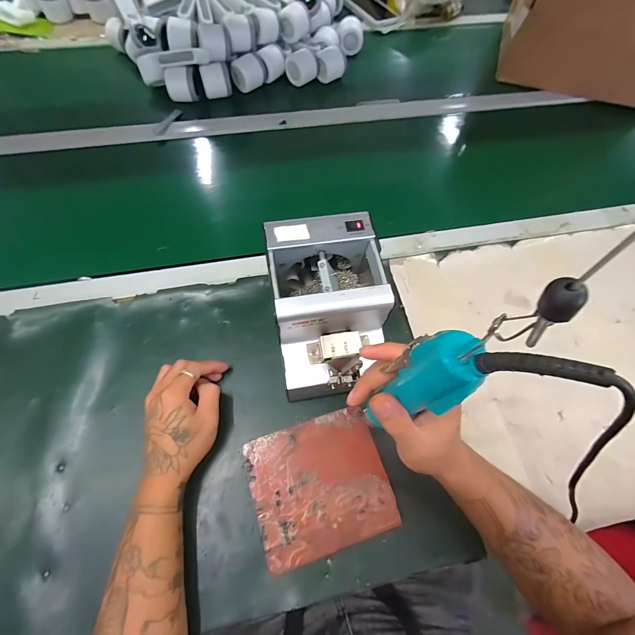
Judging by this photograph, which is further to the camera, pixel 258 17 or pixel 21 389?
pixel 258 17

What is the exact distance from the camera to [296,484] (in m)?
0.35

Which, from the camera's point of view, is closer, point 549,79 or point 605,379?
point 605,379

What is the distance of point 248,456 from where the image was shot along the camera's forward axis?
35.8 centimetres

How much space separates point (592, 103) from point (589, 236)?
1.647ft

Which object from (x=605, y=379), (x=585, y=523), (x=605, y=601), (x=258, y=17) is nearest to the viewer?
(x=605, y=379)

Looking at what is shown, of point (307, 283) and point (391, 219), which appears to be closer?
point (307, 283)

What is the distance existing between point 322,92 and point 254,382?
2.294ft

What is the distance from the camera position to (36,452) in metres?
0.38

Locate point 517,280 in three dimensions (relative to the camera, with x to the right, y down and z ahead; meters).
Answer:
(0.322, -0.059, 0.521)

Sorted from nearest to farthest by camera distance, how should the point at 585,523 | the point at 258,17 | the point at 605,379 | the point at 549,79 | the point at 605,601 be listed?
the point at 605,379 → the point at 605,601 → the point at 585,523 → the point at 258,17 → the point at 549,79

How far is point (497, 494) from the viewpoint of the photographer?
312mm

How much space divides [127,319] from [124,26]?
70.1 centimetres

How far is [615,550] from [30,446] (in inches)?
41.47

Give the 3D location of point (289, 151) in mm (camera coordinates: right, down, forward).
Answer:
(-59, -353, 688)

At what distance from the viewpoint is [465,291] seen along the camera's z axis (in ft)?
1.65

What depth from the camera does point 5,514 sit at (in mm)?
357

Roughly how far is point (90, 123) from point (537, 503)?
3.992 feet

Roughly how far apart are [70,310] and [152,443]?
247 millimetres

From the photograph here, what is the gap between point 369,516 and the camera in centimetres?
34.2

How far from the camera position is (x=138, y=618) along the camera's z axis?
283 mm

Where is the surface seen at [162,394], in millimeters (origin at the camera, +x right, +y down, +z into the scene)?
(-168, 84, 352)

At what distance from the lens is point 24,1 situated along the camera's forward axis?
0.77 m
